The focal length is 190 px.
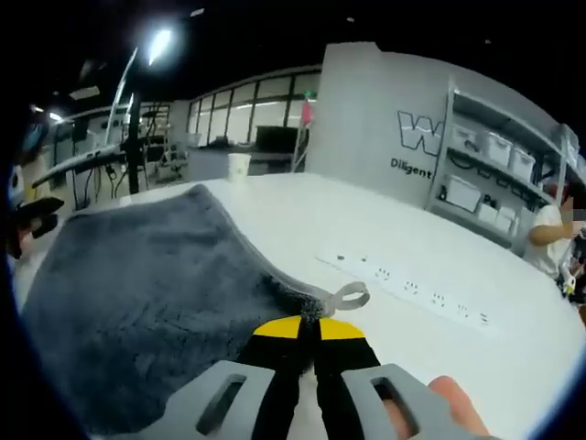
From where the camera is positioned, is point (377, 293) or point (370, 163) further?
point (370, 163)

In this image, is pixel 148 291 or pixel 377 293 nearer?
pixel 148 291

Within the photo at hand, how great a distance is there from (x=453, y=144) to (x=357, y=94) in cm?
141.9

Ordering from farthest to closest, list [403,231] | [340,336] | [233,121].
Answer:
[233,121] → [403,231] → [340,336]

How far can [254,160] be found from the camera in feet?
6.77

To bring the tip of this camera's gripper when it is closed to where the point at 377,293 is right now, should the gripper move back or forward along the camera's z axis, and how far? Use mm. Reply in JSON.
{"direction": "forward", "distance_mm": 70}

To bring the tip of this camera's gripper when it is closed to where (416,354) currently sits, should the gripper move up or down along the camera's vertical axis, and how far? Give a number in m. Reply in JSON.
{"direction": "down", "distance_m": 0.055}

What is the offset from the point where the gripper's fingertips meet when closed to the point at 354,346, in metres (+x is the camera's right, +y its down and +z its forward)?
(0.011, -0.003, -0.055)

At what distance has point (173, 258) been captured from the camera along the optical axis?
0.17 metres

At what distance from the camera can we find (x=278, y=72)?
2983 millimetres

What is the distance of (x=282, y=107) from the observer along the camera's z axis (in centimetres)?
331.7

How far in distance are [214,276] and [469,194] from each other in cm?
221.3

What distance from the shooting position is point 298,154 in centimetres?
255.7

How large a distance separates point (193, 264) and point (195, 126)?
643.4cm

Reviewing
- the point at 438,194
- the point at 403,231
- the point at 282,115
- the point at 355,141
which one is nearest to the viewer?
the point at 403,231

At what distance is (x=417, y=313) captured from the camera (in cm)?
17.0

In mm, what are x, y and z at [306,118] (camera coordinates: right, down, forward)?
(23, -1430, 2229)

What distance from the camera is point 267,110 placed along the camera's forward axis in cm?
350.7

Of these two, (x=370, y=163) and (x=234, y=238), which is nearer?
(x=234, y=238)

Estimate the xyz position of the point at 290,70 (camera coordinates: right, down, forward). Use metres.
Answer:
(-0.271, -3.106, 2.840)

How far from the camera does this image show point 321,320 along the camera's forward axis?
101 mm

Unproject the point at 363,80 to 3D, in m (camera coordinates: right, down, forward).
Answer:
(0.789, -1.973, 1.920)

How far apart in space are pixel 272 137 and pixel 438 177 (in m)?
2.78

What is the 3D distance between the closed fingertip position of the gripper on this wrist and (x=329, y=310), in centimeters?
1.4

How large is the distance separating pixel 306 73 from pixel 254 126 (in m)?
1.67

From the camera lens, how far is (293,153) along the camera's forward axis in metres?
2.54

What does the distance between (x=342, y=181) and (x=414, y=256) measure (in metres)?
2.39
